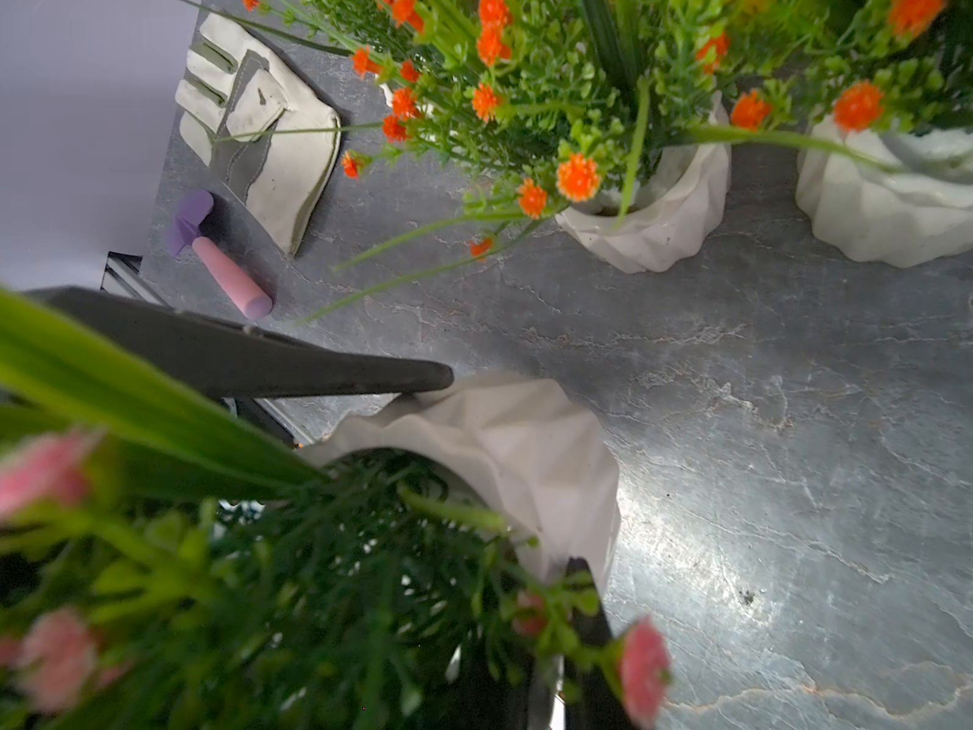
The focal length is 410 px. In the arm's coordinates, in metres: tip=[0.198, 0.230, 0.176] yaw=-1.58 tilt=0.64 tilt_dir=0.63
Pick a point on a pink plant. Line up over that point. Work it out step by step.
Pink plant: pixel (643, 667)
Spot straight below the gripper: (652, 456)
Error right in the image: about 0.027 m, after correcting for the viewing angle (in raw pixels, the point is left of the landing spot)
Error up in the image: about 0.005 m, after correcting for the viewing angle (in raw pixels, the point is below the landing spot)
Image right, in the arm's axes = (cos(yaw), sin(yaw)) = (cos(-1.58), sin(-1.58)) = (-0.009, -1.000)
Image up, in the arm's axes = (-sin(yaw), cos(yaw)) = (1.000, -0.009)
Move = error right * image right + error up * image up = 0.027 * (-0.009, -1.000) + 0.005 * (1.000, -0.009) = (0.005, -0.027) m
Target = tip + move = (0.198, 0.230) + (0.005, -0.027) = (0.203, 0.203) m
Distance to move = sqrt(0.005^2 + (-0.027)^2) = 0.027 m
Lined up already (within 0.02 m)? 0.027 >= 0.02, so no
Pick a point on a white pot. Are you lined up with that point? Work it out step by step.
White pot: pixel (908, 218)
Spot straight below the gripper: (652, 456)
Error right in the image: about 0.101 m
Error up in the image: about 0.101 m
Image right, in the arm's axes = (cos(yaw), sin(yaw)) = (cos(-1.58), sin(-1.58)) = (-0.009, -1.000)
Image up, in the arm's axes = (-sin(yaw), cos(yaw)) = (1.000, -0.009)
Move = error right * image right + error up * image up = 0.101 * (-0.009, -1.000) + 0.101 * (1.000, -0.009) = (0.100, -0.102) m
Target = tip + move = (0.198, 0.230) + (0.100, -0.102) = (0.298, 0.128) m
Distance to move = sqrt(0.100^2 + (-0.102)^2) = 0.143 m
Lined up (within 0.02 m)? 0.143 >= 0.02, so no
